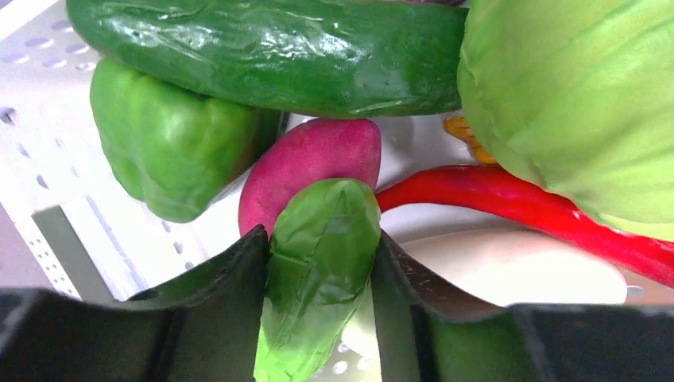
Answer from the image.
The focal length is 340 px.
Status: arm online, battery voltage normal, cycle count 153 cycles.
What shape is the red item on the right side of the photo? It is long, thin and slightly curved.
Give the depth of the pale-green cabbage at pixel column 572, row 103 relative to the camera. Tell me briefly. Maybe 0.065m.
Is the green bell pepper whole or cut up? Whole
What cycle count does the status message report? 153 cycles
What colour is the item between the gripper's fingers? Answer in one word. Green
